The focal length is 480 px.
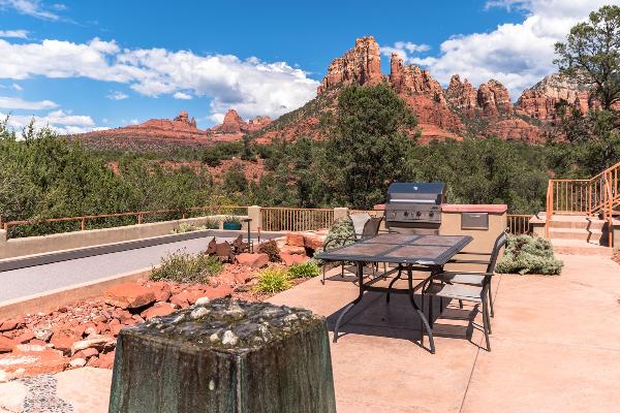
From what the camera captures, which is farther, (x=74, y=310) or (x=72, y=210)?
(x=72, y=210)

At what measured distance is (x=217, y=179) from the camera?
5697 centimetres

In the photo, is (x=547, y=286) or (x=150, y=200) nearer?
(x=547, y=286)

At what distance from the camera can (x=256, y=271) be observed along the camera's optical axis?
386 inches

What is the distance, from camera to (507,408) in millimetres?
3445

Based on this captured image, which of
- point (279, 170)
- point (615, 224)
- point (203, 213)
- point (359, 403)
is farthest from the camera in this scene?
point (279, 170)

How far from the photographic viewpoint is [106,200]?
56.7 feet

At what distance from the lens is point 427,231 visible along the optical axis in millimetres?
9328

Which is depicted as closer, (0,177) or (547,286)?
(547,286)

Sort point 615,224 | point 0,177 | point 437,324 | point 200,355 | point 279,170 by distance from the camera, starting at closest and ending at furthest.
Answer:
point 200,355, point 437,324, point 615,224, point 0,177, point 279,170

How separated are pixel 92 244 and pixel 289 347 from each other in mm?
13156

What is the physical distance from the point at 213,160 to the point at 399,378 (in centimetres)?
6275

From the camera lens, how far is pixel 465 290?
4.97 m

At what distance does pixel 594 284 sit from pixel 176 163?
199ft

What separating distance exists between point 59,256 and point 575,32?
81.5ft

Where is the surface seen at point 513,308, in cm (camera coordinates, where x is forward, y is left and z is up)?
(628, -265, -133)

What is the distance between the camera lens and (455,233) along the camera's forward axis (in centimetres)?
915

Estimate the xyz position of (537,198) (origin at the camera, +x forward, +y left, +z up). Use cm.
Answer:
(3225, -1526, 52)

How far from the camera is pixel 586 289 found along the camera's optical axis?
24.3 ft

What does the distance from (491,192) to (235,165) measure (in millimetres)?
36658

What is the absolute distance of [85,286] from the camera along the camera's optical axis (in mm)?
7625

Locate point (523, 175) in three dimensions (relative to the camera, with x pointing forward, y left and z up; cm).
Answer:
(3222, -1427, 211)

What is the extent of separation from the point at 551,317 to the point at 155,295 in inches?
212
